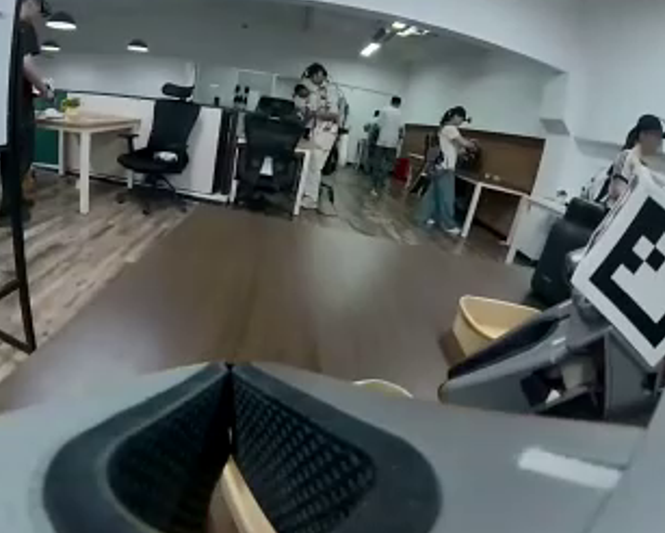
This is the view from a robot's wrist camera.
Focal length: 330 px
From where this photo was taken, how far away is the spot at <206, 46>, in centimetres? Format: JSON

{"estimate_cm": 400.3}

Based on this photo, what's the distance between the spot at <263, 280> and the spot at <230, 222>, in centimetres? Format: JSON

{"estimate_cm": 24.8}

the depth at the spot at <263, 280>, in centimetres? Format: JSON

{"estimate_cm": 48.3}

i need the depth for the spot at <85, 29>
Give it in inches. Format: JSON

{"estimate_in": 128.9}

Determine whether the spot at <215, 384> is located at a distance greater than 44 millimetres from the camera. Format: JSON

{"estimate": true}

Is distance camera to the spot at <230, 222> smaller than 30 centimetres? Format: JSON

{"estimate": false}

